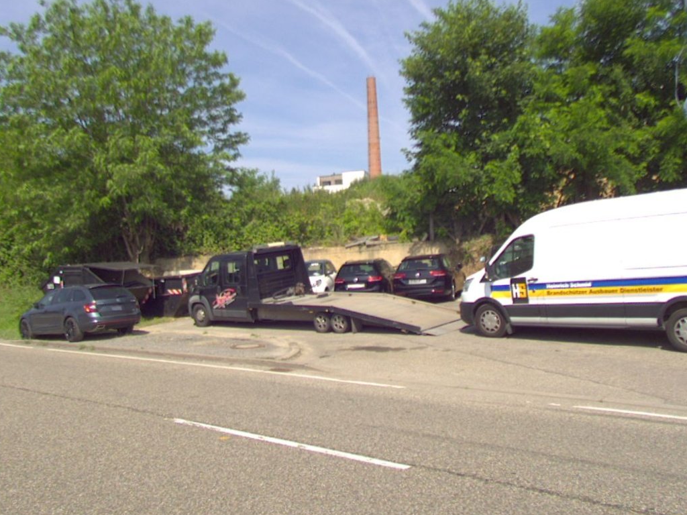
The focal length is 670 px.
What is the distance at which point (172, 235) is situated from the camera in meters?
27.5

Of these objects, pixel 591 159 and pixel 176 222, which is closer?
pixel 591 159

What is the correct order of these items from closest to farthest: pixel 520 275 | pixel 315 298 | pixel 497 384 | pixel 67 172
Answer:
1. pixel 497 384
2. pixel 520 275
3. pixel 315 298
4. pixel 67 172

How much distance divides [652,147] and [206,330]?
15321 mm

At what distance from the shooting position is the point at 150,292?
72.5 ft

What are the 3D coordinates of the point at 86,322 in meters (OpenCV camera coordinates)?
(-6.61, 1.64, 16.91)

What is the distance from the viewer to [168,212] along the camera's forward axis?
26.7 metres

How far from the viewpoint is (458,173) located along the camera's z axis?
73.2 ft

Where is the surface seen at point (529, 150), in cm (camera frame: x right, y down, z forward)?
(605, -340, 2235)

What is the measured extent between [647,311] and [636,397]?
2998 millimetres

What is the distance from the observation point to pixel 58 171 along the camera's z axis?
2534 cm

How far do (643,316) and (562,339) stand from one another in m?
1.74

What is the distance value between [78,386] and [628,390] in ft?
25.5

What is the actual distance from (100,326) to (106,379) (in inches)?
275

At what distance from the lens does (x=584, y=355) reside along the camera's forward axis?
35.5ft

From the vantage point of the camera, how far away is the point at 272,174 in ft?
152

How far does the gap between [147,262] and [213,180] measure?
4329 mm

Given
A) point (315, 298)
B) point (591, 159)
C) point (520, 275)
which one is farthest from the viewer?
point (591, 159)

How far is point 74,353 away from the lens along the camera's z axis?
50.2 feet

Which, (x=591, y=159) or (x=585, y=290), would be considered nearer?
(x=585, y=290)

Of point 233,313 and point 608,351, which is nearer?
point 608,351

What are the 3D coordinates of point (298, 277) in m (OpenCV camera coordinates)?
(-1.32, 0.57, 19.39)

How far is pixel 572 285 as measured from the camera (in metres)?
11.9
